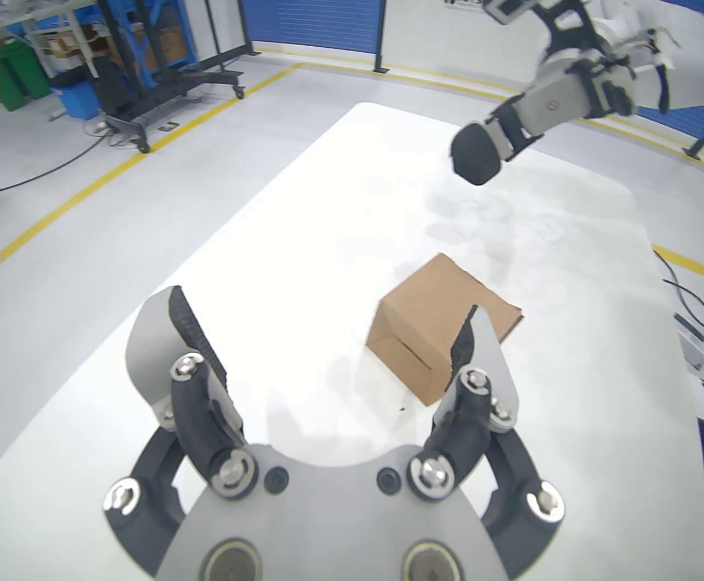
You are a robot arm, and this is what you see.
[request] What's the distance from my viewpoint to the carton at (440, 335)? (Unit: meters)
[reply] Roughly 0.189 meters from the viewpoint.
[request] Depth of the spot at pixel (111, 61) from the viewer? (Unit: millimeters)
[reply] Somewhere near 1441 millimeters.
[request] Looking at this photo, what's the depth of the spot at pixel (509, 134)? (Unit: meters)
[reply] That's 0.244 meters.
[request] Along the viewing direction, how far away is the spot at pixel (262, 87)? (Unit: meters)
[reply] Approximately 2.280 meters.
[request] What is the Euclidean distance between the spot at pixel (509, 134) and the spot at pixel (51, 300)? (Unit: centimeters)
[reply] roughly 152.1 centimeters
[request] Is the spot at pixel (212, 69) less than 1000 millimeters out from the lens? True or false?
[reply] False.
